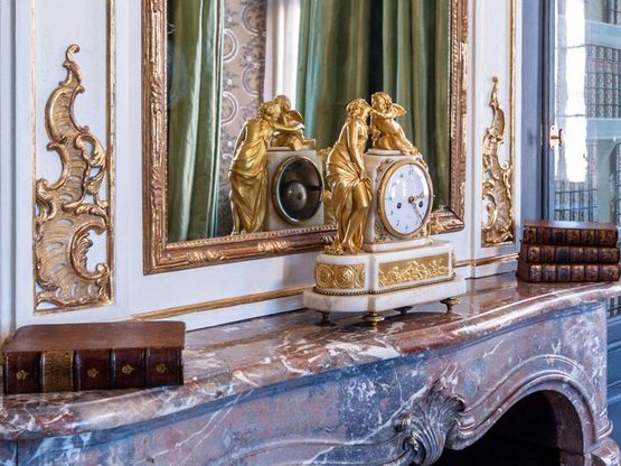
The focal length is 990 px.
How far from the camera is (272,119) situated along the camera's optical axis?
2.01 metres

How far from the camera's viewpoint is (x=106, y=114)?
1.71 m

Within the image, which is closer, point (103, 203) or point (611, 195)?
point (103, 203)

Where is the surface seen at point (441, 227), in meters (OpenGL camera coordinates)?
(0.32, 0.01, -2.44)

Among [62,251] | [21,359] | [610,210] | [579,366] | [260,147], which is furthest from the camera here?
[610,210]

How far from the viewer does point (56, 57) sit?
5.38 ft

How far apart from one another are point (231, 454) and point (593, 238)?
1.23 m

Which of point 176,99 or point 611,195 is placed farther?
point 611,195

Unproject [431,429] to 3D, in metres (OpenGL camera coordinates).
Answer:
(0.24, -0.40, -2.00)

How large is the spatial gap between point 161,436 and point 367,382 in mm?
479

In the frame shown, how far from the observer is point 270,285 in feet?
6.70

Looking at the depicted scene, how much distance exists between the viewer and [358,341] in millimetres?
1833

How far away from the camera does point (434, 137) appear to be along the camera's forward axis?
2439 millimetres

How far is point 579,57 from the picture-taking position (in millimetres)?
3029

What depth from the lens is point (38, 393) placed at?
4.67ft

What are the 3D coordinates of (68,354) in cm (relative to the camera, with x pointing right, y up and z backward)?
(-35, -17, -143)

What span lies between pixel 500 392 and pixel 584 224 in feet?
1.94

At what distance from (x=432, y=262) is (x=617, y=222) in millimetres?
1381

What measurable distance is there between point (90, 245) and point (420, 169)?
74 centimetres

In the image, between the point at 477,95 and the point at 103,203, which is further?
the point at 477,95

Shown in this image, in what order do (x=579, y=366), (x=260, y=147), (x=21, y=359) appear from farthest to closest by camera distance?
(x=579, y=366) > (x=260, y=147) > (x=21, y=359)

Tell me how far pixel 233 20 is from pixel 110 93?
34 centimetres

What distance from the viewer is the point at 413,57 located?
236 cm
